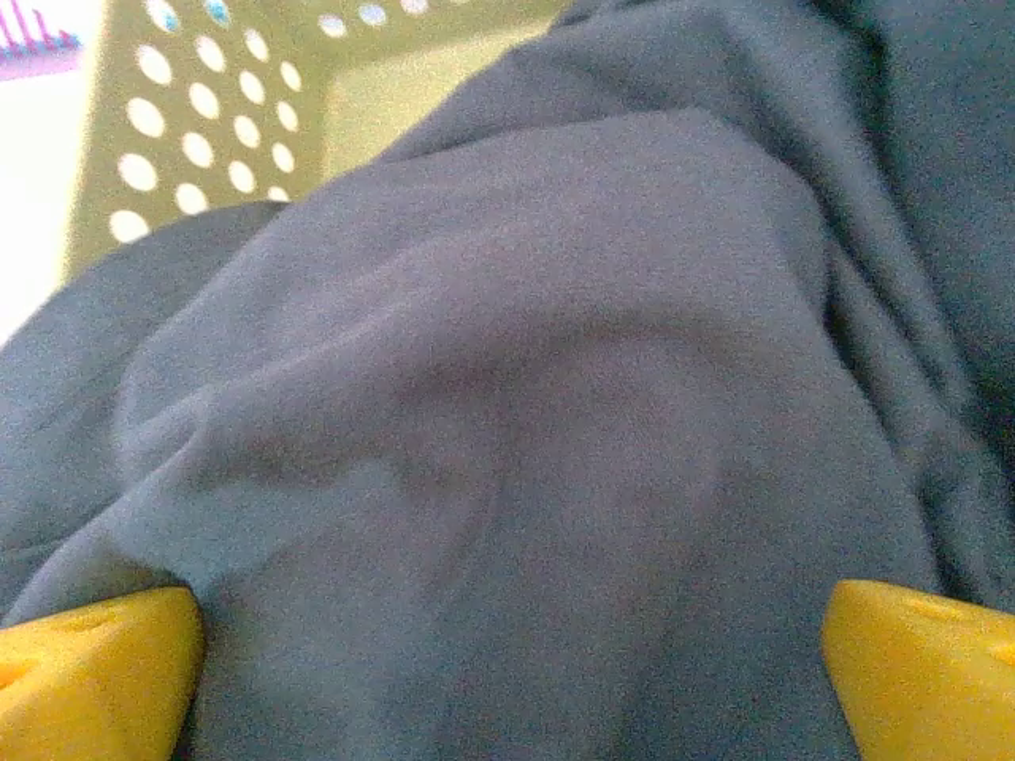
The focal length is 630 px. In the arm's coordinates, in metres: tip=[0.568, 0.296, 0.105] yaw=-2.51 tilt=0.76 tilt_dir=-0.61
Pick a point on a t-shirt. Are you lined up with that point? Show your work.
T-shirt: at (524, 413)
Where the gripper would land if it went straight down: (510, 617)
Offset right in the picture ≈ 0.005 m
Offset up in the picture ≈ 0.029 m
Picture right, in the arm's axes = (cos(yaw), sin(yaw)) = (cos(-2.51), sin(-2.51)) = (-0.807, -0.590)
Picture up, in the arm's axes = (-sin(yaw), cos(yaw)) = (0.590, -0.807)
Move = offset right * picture right + offset up * picture up = 0.005 * (-0.807, -0.590) + 0.029 * (0.590, -0.807) = (0.013, -0.026) m
Target = tip + move = (0.568, 0.296) + (0.013, -0.026) = (0.581, 0.270) m
Length of the move = sqrt(0.013^2 + (-0.026)^2) = 0.029 m
Lined up (within 0.02 m)? 0.029 >= 0.02, so no
